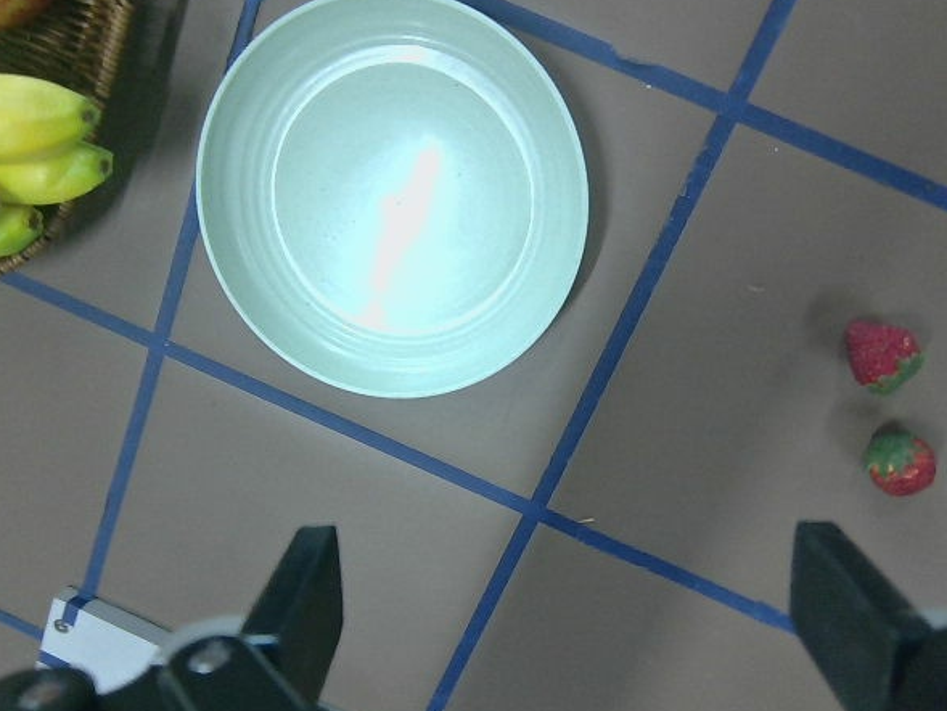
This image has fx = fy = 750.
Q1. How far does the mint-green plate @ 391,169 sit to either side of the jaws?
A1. 7.7 cm left.

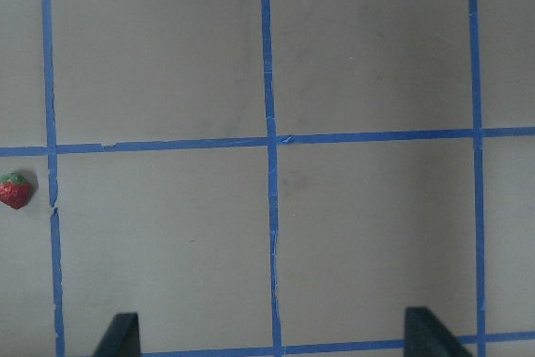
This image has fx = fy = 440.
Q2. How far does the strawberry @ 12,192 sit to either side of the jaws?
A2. 24.8 cm left.

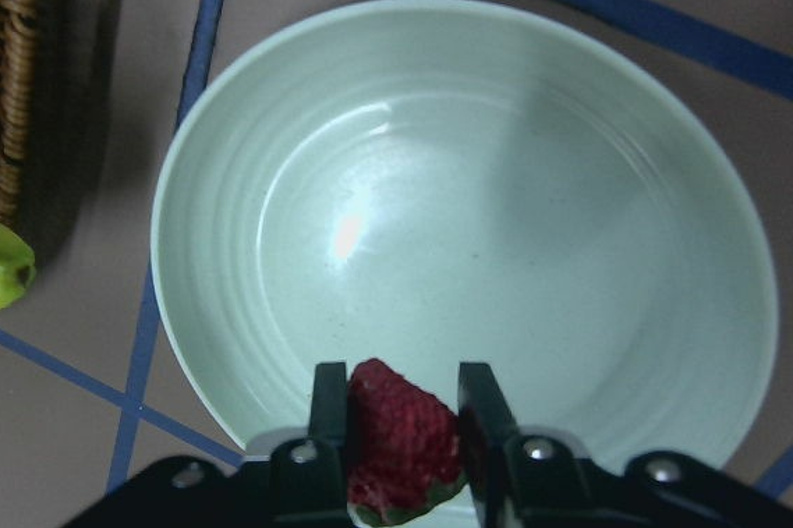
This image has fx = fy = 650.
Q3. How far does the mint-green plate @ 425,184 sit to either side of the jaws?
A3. 0.9 cm right.

